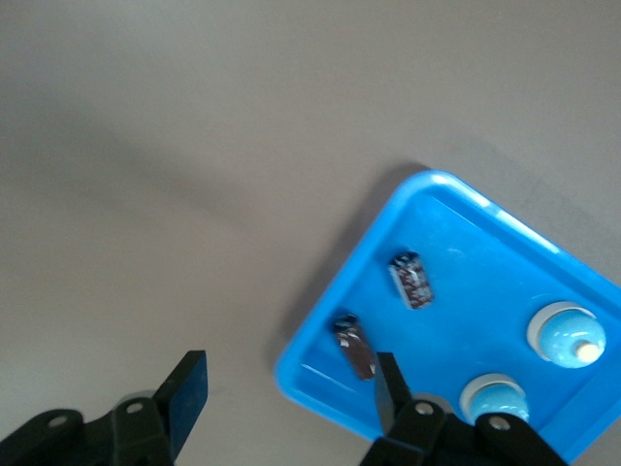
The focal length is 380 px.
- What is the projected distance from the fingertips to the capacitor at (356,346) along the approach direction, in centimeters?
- 19.2 cm forward.
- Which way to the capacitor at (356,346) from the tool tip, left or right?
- right
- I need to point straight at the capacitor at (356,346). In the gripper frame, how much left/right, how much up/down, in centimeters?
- 5.1 cm right, 5.9 cm down.
